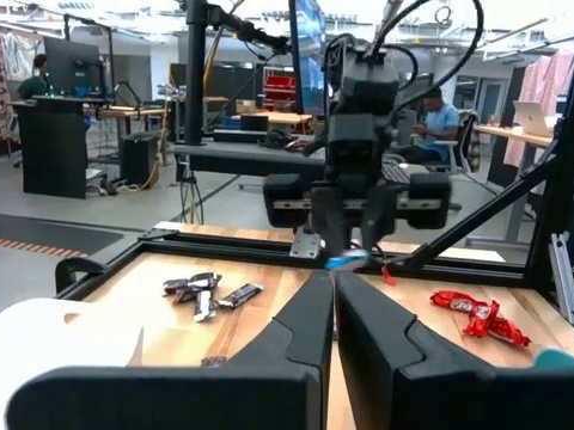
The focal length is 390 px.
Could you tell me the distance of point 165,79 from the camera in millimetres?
4920

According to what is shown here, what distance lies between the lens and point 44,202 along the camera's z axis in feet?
12.75

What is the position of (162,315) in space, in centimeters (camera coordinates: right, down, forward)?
(-17.1, 13.9, 53.6)

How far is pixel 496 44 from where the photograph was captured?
4.33 metres

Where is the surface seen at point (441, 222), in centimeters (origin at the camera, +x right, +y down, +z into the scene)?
(16.1, 0.8, 39.6)

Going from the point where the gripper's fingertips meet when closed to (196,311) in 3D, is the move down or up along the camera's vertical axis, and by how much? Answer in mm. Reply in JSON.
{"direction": "down", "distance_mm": 113}

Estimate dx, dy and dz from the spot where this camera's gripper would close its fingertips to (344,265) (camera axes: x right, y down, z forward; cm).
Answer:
(3.8, 2.5, 23.1)

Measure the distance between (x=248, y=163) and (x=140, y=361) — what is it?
2.451 ft

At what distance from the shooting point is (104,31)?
4874 mm

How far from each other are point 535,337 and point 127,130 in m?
5.13

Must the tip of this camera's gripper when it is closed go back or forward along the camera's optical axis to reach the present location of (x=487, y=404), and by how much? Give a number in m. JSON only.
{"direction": "back", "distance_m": 0.074}

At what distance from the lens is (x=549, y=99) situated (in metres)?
3.48

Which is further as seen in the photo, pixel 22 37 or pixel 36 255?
pixel 22 37

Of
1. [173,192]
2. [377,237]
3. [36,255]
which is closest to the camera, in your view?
[377,237]

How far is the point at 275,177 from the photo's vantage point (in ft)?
1.32

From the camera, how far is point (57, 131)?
3914 mm

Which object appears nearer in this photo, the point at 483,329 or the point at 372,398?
the point at 372,398

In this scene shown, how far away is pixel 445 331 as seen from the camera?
533mm

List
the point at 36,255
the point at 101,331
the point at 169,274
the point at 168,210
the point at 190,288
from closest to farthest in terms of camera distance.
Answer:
the point at 101,331 → the point at 190,288 → the point at 169,274 → the point at 36,255 → the point at 168,210

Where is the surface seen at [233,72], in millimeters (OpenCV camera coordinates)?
(-650, -1758, 4799)

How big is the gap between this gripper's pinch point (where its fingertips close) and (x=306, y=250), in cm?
62.8

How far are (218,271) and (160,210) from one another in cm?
335.0

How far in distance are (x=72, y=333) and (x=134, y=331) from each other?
79mm

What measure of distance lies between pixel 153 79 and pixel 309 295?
540.8cm

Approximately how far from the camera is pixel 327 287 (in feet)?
0.30

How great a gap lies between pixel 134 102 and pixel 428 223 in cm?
506.5

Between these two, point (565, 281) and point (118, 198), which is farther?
point (118, 198)
